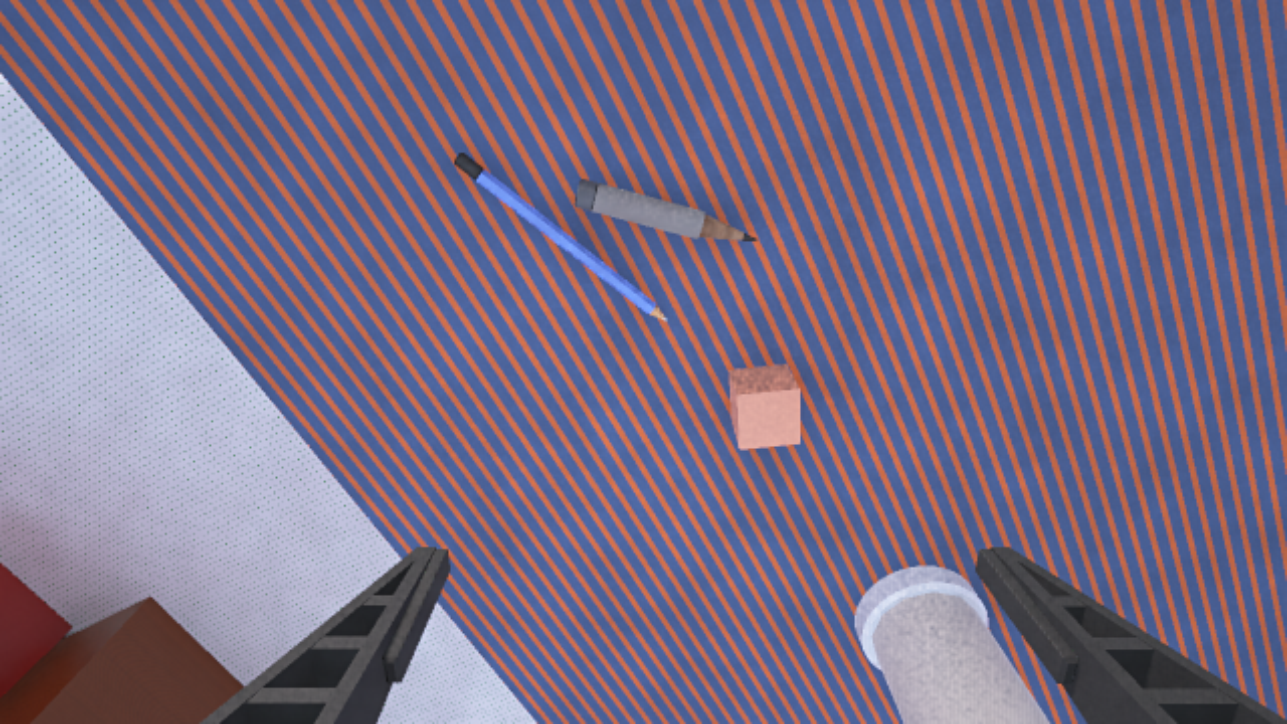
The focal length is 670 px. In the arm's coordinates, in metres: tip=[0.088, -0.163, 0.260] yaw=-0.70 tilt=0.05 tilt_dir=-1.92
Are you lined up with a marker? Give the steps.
Marker: at (654, 212)
Going straight down, the gripper lands at: (655, 217)
Gap right in the picture ≈ -0.001 m
Gap up in the picture ≈ 0.002 m
Picture right, in the arm's axes = (cos(yaw), sin(yaw)) = (cos(-0.70), sin(-0.70)) = (0.765, -0.644)
Picture up, in the arm's axes = (-sin(yaw), cos(yaw)) = (0.644, 0.765)
Move = gap right × picture right + gap up × picture up = -0.001 × (0.765, -0.644) + 0.002 × (0.644, 0.765) = (0.001, 0.002) m
New position = tip + move = (0.088, -0.163) + (0.001, 0.002) = (0.089, -0.161) m
Length of the move = √(0.001² + 0.002²) = 0.002 m
Lined up (within 0.02 m)? 0.002 < 0.02, so yes
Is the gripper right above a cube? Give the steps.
Cube: at (765, 407)
Going straight down, the gripper lands at: (655, 217)
Gap right in the picture ≈ 0.063 m
Gap up in the picture ≈ -0.106 m
Picture right, in the arm's axes = (cos(yaw), sin(yaw)) = (cos(-0.70), sin(-0.70)) = (0.765, -0.644)
Picture up, in the arm's axes = (-sin(yaw), cos(yaw)) = (0.644, 0.765)
Move = gap right × picture right + gap up × picture up = 0.063 × (0.765, -0.644) + (-0.106) × (0.644, 0.765) = (-0.020, -0.122) m
New position = tip + move = (0.088, -0.163) + (-0.020, -0.122) = (0.068, -0.285) m
Length of the move = √((-0.020)² + (-0.122)²) = 0.124 m
Lined up (within 0.02 m)? 0.124 ≥ 0.02, so no
